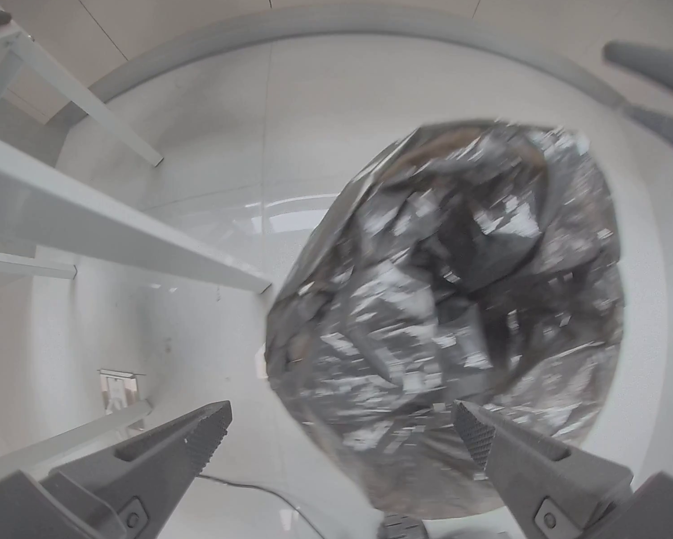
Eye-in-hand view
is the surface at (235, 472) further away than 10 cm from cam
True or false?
True.
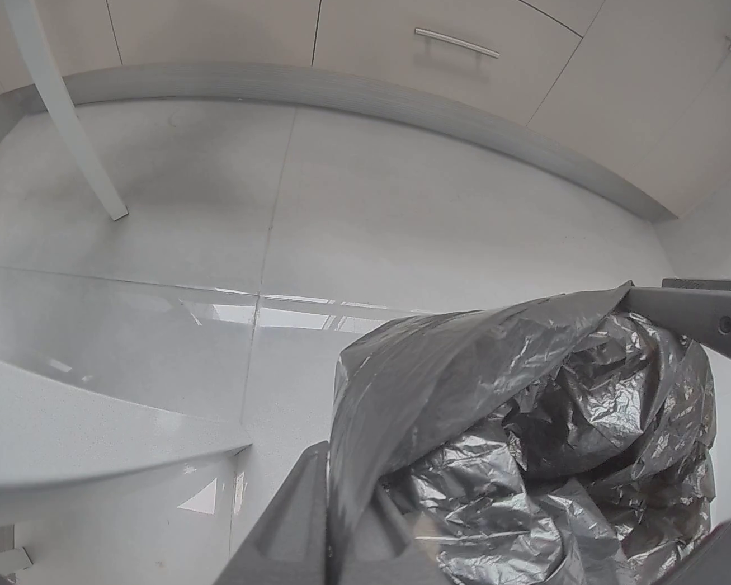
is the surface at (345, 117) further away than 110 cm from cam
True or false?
False.
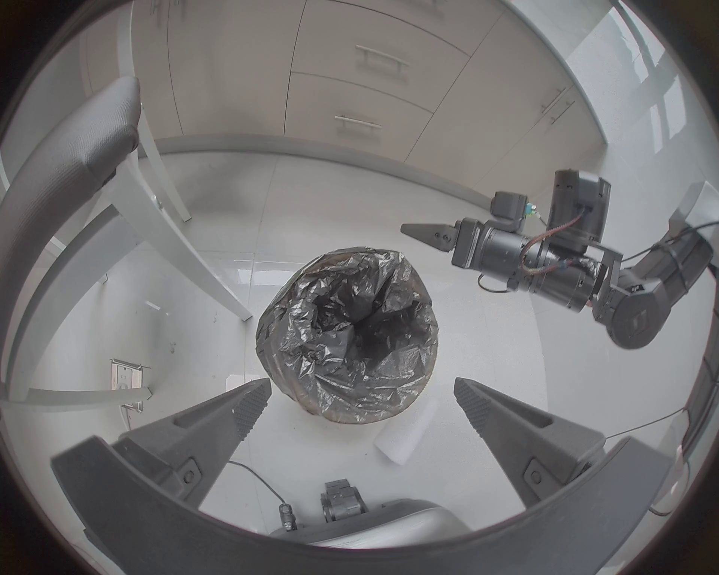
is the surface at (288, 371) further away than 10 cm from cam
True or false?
True.
